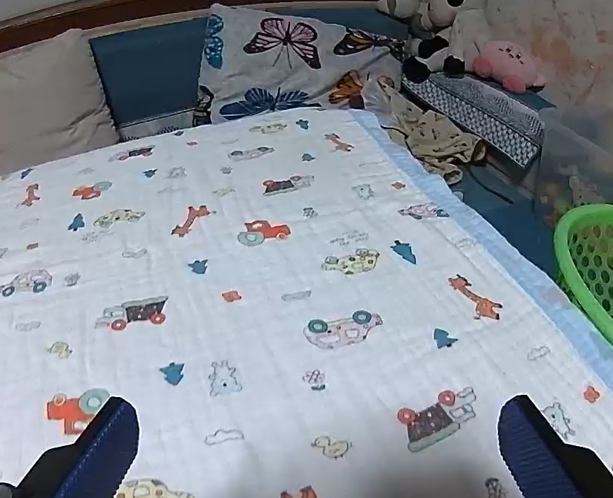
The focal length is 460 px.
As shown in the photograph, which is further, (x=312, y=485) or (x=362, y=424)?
(x=362, y=424)

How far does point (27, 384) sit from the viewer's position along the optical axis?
261 mm

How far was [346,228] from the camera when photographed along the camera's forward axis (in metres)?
0.404

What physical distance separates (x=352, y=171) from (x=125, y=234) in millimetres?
244

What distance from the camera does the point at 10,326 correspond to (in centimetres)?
30.3

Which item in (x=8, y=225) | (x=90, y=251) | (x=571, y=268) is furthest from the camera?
(x=8, y=225)

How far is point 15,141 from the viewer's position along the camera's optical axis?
36.93 inches

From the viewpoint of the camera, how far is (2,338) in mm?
293

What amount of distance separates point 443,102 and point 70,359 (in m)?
1.216

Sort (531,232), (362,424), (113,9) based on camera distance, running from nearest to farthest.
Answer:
1. (362,424)
2. (531,232)
3. (113,9)

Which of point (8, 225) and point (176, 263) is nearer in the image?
point (176, 263)

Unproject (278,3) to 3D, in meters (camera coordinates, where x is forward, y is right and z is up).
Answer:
(1.434, -0.100, 0.859)

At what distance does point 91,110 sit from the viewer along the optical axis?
41.43 inches

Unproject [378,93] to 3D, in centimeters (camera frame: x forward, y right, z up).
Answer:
(118.7, 19.3, 42.3)

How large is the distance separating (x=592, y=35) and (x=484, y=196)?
54.7 cm

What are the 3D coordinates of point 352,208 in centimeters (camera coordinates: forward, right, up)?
(43.0, 4.4, 3.9)

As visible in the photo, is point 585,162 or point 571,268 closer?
point 571,268

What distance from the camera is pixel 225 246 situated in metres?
0.381

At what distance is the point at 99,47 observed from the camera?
108.5 centimetres

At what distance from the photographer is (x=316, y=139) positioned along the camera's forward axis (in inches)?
22.06

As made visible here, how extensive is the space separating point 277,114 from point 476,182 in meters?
0.658

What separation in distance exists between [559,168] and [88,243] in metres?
0.891

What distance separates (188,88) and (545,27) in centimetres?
102.6
